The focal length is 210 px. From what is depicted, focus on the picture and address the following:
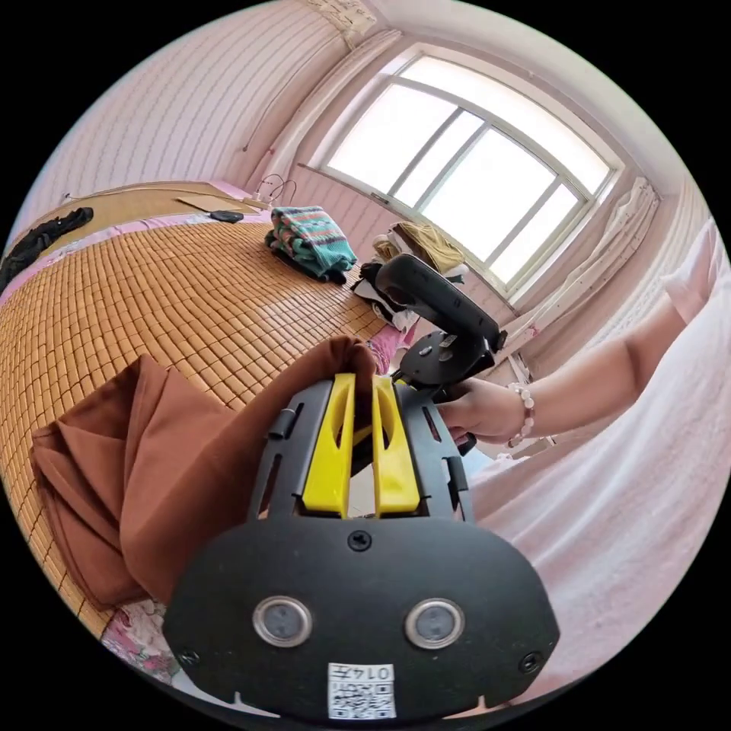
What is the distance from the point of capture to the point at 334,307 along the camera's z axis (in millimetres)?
632

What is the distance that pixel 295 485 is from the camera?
2.48 inches

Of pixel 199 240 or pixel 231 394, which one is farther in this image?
pixel 199 240

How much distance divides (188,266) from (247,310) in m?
0.24

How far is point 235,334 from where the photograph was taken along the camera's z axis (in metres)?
0.37

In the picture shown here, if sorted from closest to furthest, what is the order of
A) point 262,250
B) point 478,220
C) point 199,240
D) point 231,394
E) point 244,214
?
point 231,394 < point 199,240 < point 262,250 < point 244,214 < point 478,220

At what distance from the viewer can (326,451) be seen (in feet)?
0.25

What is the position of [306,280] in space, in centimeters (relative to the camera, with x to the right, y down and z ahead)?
(-19.8, -30.2, 65.2)

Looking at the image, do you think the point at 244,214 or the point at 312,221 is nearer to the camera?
the point at 312,221

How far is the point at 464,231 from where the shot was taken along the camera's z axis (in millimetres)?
1357

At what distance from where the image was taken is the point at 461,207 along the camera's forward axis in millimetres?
1256

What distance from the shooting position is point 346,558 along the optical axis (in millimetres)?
41

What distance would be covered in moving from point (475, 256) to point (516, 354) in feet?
2.74

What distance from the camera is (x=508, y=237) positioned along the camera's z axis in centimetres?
124.9

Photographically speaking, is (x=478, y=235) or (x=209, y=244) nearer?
(x=209, y=244)

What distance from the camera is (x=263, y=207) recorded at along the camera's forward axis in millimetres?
979

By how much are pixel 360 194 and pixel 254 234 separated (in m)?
1.10

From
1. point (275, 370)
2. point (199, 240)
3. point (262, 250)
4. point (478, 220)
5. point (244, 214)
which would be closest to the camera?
point (275, 370)

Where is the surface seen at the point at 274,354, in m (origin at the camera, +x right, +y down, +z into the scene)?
(-0.179, -0.035, 0.393)

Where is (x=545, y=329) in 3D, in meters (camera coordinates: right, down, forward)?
(1.305, -0.314, 1.218)

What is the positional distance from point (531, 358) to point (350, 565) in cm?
185.9

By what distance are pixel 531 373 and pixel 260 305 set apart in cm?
175.7
